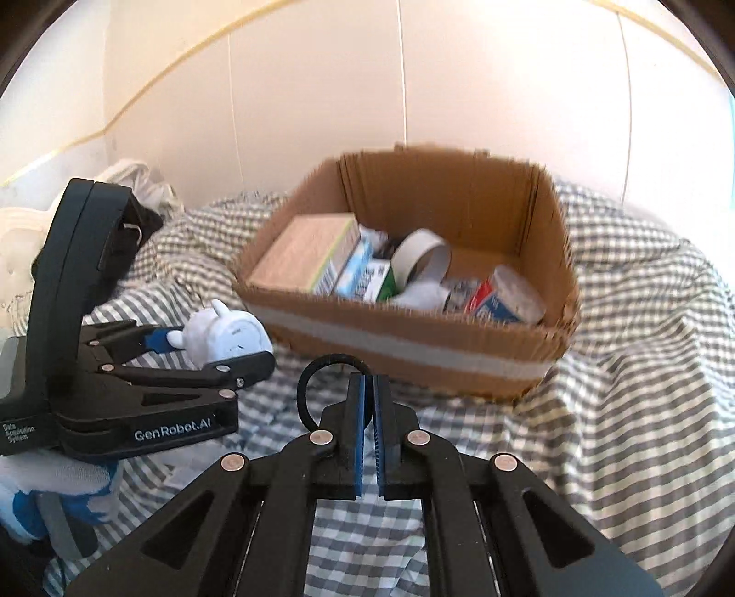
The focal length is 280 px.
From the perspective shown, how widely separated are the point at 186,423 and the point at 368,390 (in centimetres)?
7.6

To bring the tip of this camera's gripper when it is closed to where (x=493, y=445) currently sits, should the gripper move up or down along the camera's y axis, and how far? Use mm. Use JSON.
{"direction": "down", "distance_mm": 83}

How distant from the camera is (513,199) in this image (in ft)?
0.963

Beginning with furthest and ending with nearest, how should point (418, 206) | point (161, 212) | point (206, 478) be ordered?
point (161, 212) → point (418, 206) → point (206, 478)

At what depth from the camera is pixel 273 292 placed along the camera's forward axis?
20.8 centimetres

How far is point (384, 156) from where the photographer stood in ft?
1.034

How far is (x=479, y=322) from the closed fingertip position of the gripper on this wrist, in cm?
7.7

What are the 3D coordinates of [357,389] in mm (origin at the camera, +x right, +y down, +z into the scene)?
(-4, 31, 105)

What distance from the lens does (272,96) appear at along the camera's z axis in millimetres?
433

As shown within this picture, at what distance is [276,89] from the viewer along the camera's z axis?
0.421 m

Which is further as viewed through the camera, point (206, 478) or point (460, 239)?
point (460, 239)

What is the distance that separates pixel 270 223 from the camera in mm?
264

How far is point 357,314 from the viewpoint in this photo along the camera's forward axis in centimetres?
19.1

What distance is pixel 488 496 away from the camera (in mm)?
58

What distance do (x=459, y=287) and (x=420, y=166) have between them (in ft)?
0.507

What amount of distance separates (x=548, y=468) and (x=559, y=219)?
210mm

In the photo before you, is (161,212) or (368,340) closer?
(368,340)

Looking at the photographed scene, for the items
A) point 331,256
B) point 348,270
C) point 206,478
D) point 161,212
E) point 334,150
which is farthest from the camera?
point 161,212

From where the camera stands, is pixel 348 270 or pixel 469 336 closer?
pixel 469 336

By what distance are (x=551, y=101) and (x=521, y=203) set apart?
219 millimetres

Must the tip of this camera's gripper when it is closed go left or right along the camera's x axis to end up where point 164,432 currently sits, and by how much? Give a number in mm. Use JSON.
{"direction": "left", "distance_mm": 76}

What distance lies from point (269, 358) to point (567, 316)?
19.0cm

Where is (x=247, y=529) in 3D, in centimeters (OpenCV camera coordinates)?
(-3.1, 5.7, 5.1)

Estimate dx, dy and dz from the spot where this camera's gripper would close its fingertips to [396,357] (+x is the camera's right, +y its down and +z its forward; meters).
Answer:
(0.022, 0.003, 0.091)

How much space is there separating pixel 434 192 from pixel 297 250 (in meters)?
0.194

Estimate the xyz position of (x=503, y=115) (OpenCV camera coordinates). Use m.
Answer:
(0.213, -0.302, 0.331)

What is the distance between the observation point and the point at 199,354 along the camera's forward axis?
0.482 ft
